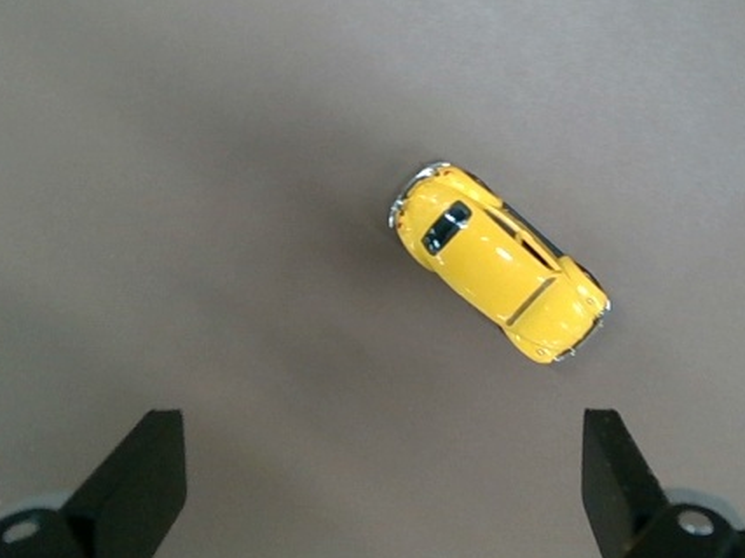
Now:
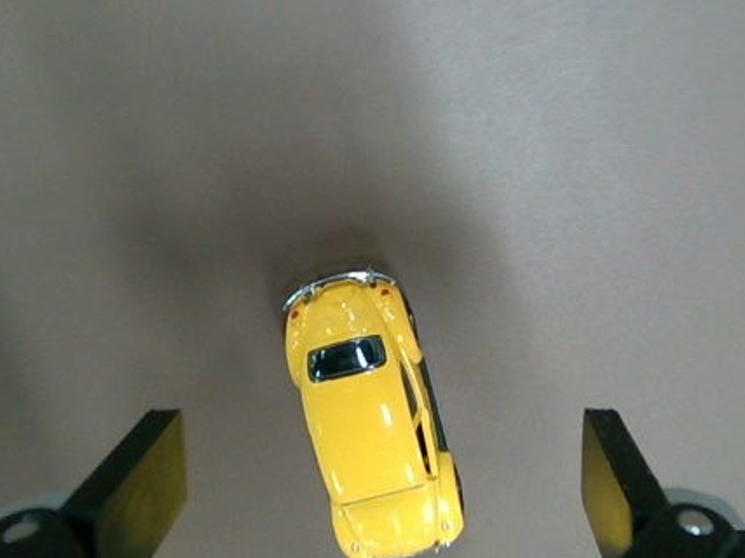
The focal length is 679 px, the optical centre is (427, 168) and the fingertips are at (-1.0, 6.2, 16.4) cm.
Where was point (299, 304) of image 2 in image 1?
[398, 217]
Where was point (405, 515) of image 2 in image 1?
[562, 312]
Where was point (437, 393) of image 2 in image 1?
[530, 220]
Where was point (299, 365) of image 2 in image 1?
[420, 253]
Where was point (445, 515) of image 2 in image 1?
[587, 295]
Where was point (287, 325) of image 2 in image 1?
[399, 235]
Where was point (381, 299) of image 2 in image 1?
[446, 178]
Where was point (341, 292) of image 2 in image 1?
[419, 191]
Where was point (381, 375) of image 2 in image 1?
[474, 223]
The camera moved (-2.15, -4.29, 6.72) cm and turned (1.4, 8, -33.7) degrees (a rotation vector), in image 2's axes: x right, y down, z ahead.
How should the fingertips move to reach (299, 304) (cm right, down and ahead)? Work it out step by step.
In image 1: (398, 217)
Lens distortion: small
Without the rotation = (398, 217) rotated by (-1.4, -8, 33.7) degrees = (279, 182)
Disparity in y = 182 - 304 = -122 px
Pixels from centre = 182 - 168 = 14 px
Depth = (focal length × move down - pixels from centre × move ahead) / disparity = (679 × (-4.29) - 14 × 6.72) / (-122) = (-2912.91 - 94.08) / (-122) = -3006.99 / (-122) = 24.6 cm
Right of the camera = (x - centre x) × depth / focal length = (299 - 427) × 24.6 / 679 = -4.6 cm
Down from the camera = (y - centre y) × depth / focal length = (304 - 168) × 24.6 / 679 = 4.9 cm
Offset = (right, down, depth) - fingertips = (-4.6, 4.9, 24.6) - (-1.0, 6.2, 16.4) = (-3.6, -1.3, 8.2) cm
Between the fingers? no
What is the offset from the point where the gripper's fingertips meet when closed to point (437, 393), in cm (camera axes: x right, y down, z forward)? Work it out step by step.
In image 1: (530, 220)
Lens distortion: small
Without the rotation = (530, 220) rotated by (-1.4, -8, 33.7) degrees = (389, 257)
Disparity in y = 257 - 393 = -136 px
Pixels from centre = 257 - 168 = 89 px
Depth = (focal length × move down - pixels from centre × move ahead) / disparity = (679 × (-4.29) - 89 × 6.72) / (-136) = (-2912.91 - 598.08) / (-136) = -3510.99 / (-136) = 25.8 cm
Right of the camera = (x - centre x) × depth / focal length = (437 - 427) × 25.8 / 679 = 0.4 cm
Down from the camera = (y - centre y) × depth / focal length = (393 - 168) × 25.8 / 679 = 8.5 cm
Offset = (right, down, depth) - fingertips = (0.4, 8.5, 25.8) - (-1.0, 6.2, 16.4) = (1.4, 2.3, 9.4) cm
Between the fingers? no
